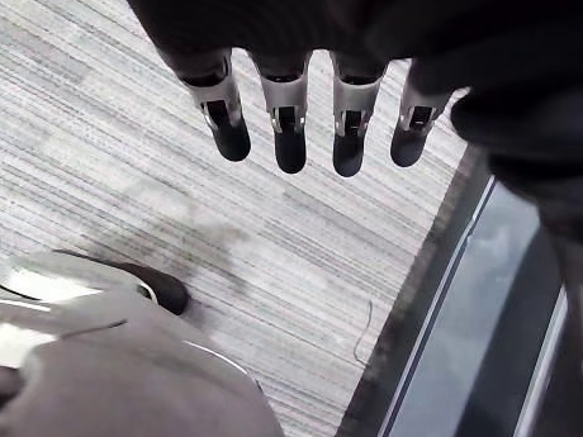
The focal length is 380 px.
[request] the camera and the point at (194,214) more than 10 inches apart? Answer in JSON.
[reply] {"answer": true}
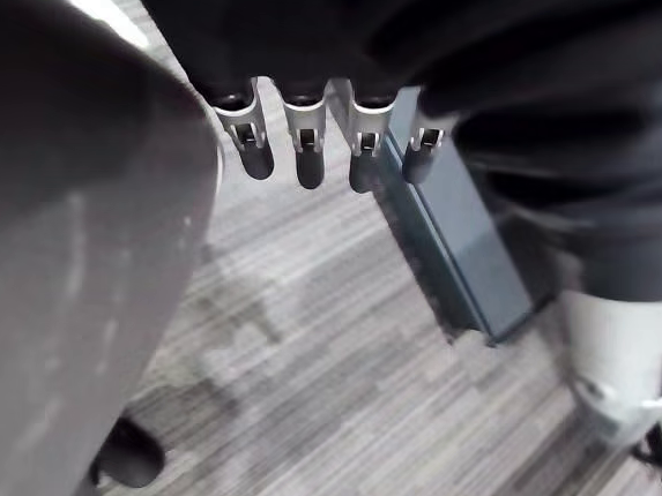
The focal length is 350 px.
[request] the camera and the point at (306,238) more than 10 inches apart? Answer in JSON.
[reply] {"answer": true}
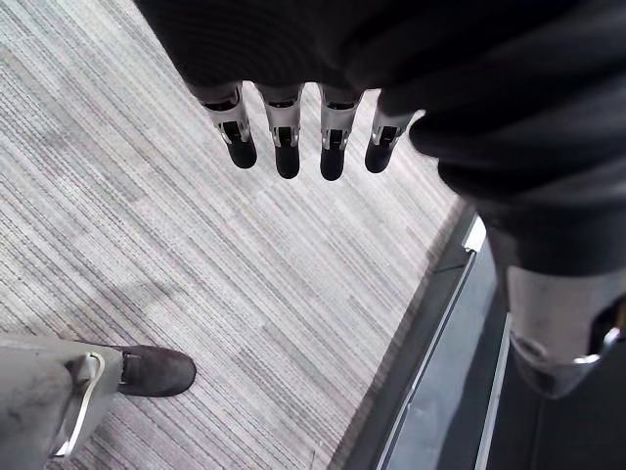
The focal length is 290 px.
[request] the camera and the point at (210,368) more than 10 inches apart? Answer in JSON.
[reply] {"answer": true}
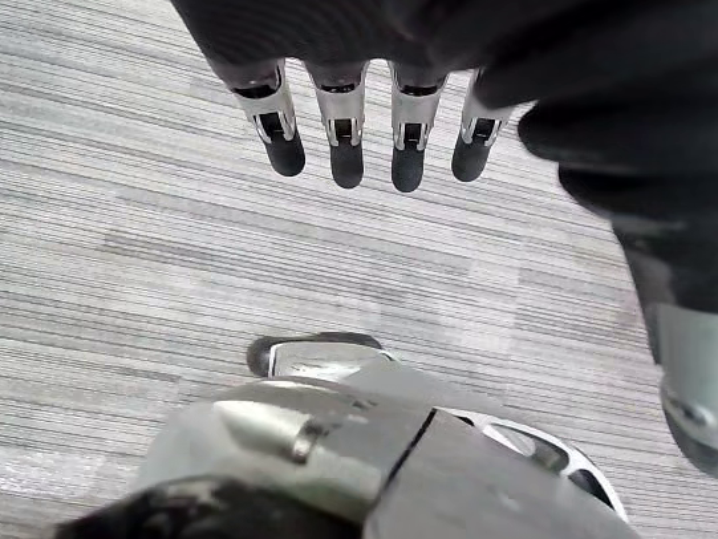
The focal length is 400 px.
[request] the camera and the point at (678,473) more than 38 inches apart? Answer in JSON.
[reply] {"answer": false}
